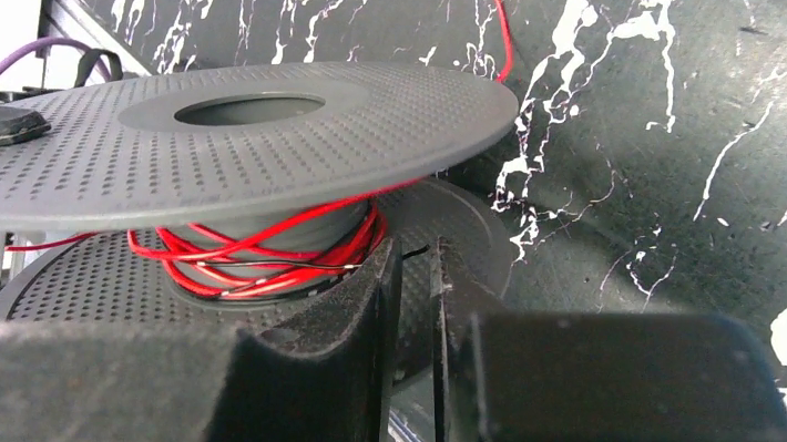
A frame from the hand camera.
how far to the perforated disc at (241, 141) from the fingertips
about 0.060 metres
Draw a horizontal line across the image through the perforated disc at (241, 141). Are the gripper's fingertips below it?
yes
